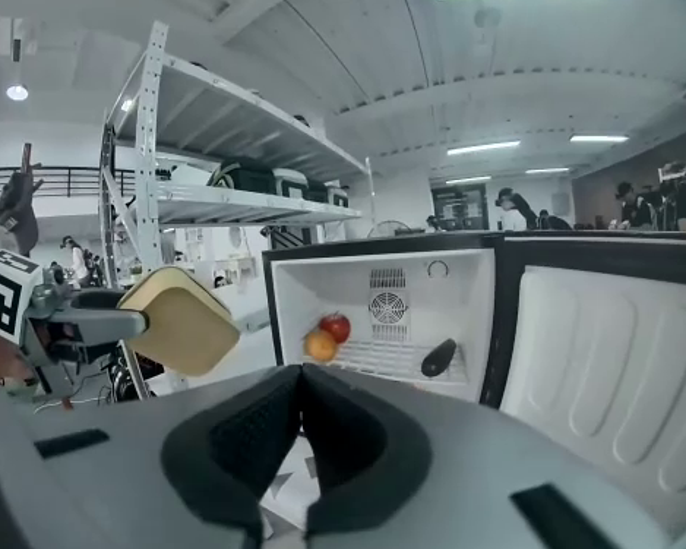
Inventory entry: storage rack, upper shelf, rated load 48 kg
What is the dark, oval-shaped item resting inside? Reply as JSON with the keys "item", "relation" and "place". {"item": "dark oval-shaped item", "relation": "inside", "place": "open white-lined cooler"}
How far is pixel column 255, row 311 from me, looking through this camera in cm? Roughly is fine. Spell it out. Seventy-four centimetres
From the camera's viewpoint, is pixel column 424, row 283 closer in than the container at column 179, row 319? No
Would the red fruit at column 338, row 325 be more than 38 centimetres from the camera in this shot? Yes
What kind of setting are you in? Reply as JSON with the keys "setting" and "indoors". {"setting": "large workshop or warehouse-like room", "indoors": true}
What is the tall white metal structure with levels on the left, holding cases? A shelving rack
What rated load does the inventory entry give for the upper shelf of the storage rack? The entry gives a rated load of 48 kg for the upper shelf.
